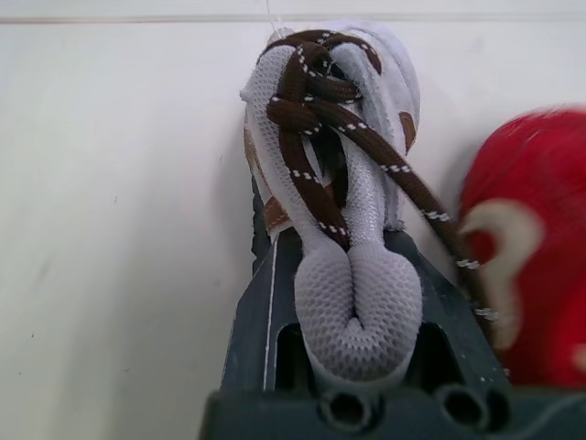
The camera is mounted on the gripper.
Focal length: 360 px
the depth at point (x=166, y=201)? (Unit: centimeters) -> 14.4 cm.
the depth at point (x=315, y=168)? (Unit: centimeters) -> 7.2 cm.
the depth at point (x=454, y=317)? (Unit: centimeters) -> 6.0 cm.
